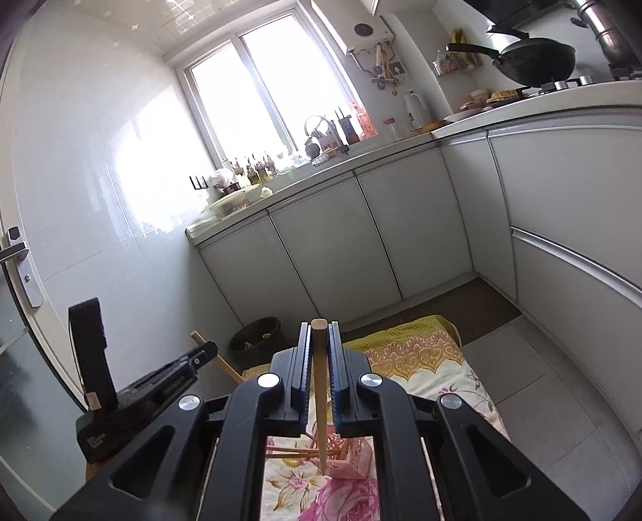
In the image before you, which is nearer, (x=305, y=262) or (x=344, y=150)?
(x=305, y=262)

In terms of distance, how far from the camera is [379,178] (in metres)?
1.020

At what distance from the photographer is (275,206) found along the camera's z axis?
107.0 centimetres

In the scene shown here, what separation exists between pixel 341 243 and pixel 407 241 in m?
0.298

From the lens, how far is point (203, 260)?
1.159 m

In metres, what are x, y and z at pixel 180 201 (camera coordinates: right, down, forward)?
(-0.707, -0.301, 1.131)

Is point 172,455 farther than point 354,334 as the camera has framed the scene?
No

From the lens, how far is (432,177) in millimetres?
1003

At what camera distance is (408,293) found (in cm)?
118.5

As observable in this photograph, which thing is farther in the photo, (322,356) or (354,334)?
(354,334)

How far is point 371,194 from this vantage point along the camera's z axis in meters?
1.042

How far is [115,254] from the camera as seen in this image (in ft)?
2.117

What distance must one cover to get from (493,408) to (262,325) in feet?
3.406

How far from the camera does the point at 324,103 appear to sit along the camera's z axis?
1.508 metres

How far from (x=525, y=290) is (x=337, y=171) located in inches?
34.14

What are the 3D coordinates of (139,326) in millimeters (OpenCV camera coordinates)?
(-582, 206, 652)

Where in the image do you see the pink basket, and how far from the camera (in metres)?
(350, 458), 0.286 metres

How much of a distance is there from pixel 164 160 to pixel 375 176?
1.052 metres
